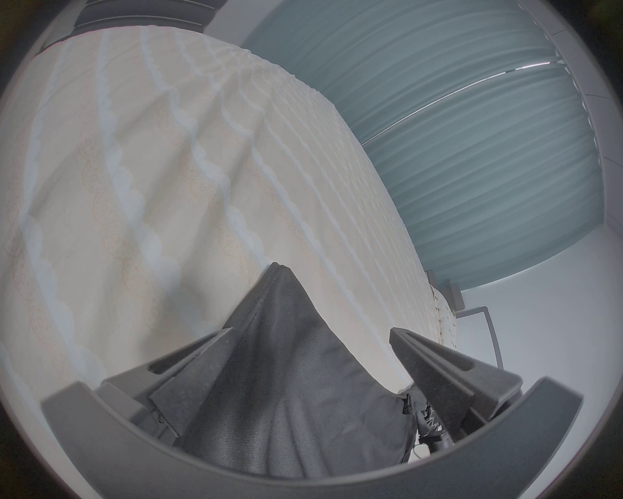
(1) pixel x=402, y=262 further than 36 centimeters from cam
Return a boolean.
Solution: true
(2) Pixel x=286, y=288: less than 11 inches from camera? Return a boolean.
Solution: true
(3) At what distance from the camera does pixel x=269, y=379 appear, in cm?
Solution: I'd say 10.1 centimeters.
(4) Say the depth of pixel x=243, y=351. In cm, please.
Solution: I'd say 10.0 centimeters.
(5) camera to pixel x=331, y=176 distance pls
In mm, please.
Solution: Maybe 339 millimeters.
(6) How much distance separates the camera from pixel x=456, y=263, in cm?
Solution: About 132.3 centimeters from the camera.
